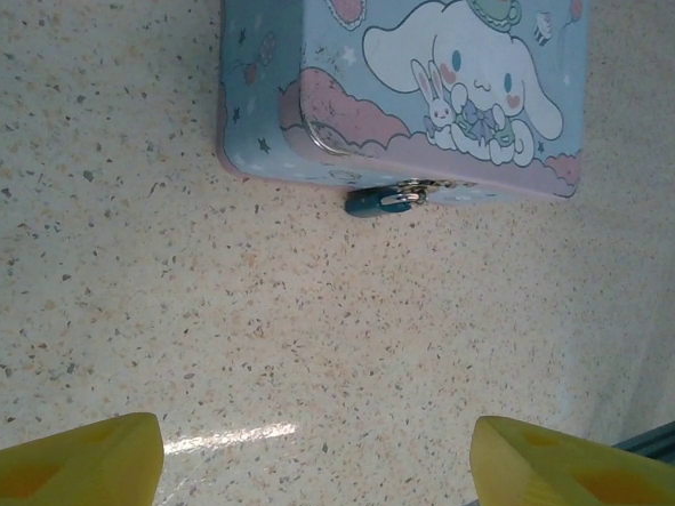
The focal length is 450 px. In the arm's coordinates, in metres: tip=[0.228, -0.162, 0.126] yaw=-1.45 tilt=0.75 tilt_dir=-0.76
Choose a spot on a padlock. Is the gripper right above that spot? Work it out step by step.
Padlock: pixel (384, 201)
Spot straight below the gripper: (157, 348)
Offset right in the picture: about 0.101 m
Offset up in the picture: about 0.066 m
Picture right, in the arm's axes = (cos(yaw), sin(yaw)) = (cos(-1.45), sin(-1.45)) = (0.121, -0.993)
Picture up, in the arm's axes = (-sin(yaw), cos(yaw)) = (0.993, 0.121)
Move = offset right * picture right + offset up * picture up = 0.101 * (0.121, -0.993) + 0.066 * (0.993, 0.121) = (0.078, -0.092) m
Target = tip + move = (0.228, -0.162) + (0.078, -0.092) = (0.306, -0.254) m
Distance to move = sqrt(0.078^2 + (-0.092)^2) = 0.121 m
Lined up (within 0.02 m)? 0.121 >= 0.02, so no
